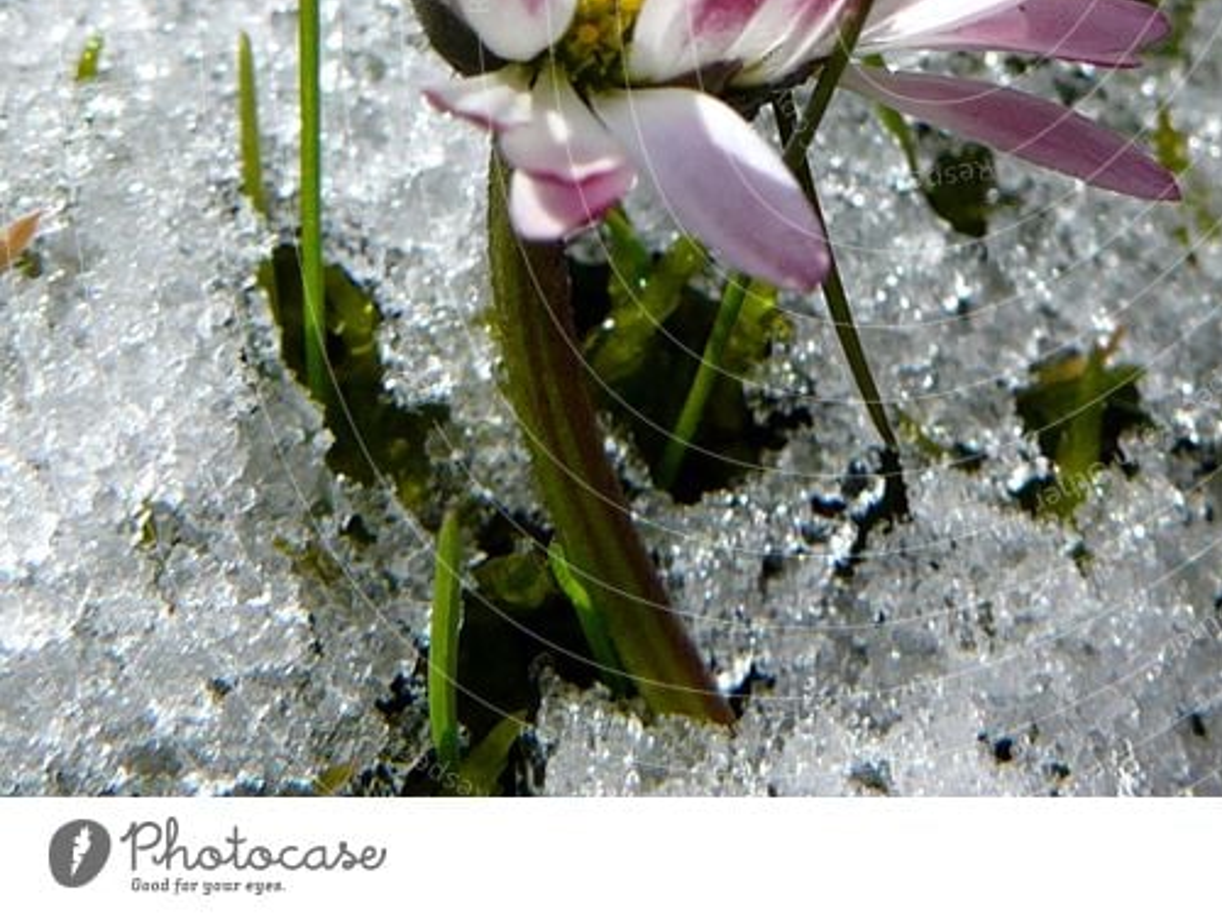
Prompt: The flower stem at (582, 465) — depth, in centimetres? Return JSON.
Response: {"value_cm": 6.6}

